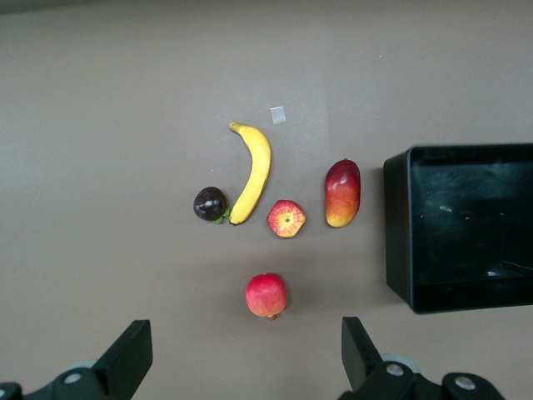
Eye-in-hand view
[request] In the robot's view, is the apple @ x=286, y=219 narrower than 3 cm?
[reply] no
[request] The banana @ x=254, y=172 doesn't move. Which way, right or left, does the box @ x=398, y=225 need to travel in the image to reach it?
[reply] left
[request] Getting the apple @ x=286, y=219 to the box @ x=398, y=225 means moving it which way on screen, right or left?
[reply] right
